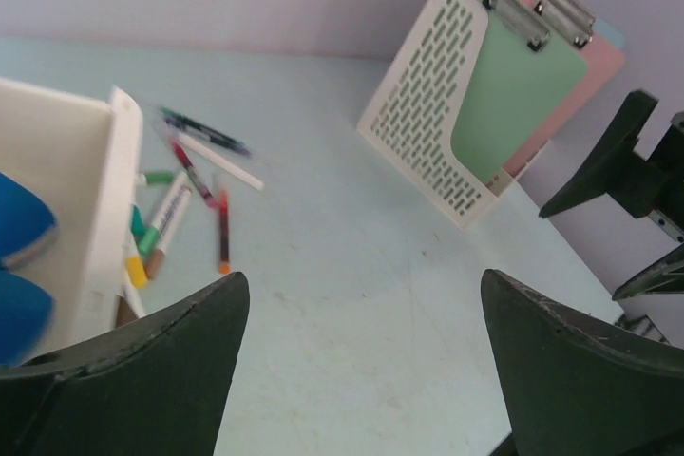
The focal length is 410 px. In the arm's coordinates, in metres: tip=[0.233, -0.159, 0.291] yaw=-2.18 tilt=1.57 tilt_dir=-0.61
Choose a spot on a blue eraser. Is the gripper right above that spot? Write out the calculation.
Blue eraser: pixel (9, 232)
Going straight down, the gripper lands at: (220, 441)
Error right in the picture ≈ -0.148 m
Error up in the picture ≈ 0.048 m
Picture right, in the arm's axes = (cos(yaw), sin(yaw)) = (cos(-2.18), sin(-2.18)) = (-0.572, -0.820)
Picture up, in the arm's axes = (-sin(yaw), cos(yaw)) = (0.820, -0.572)
Move = error right × picture right + error up × picture up = -0.148 × (-0.572, -0.820) + 0.048 × (0.820, -0.572) = (0.124, 0.094) m
Goal = tip + move = (0.233, -0.159) + (0.124, 0.094) = (0.357, -0.065) m
Length of the move = √(0.124² + 0.094²) = 0.156 m
Lined up (within 0.02 m)? 0.156 ≥ 0.02, so no
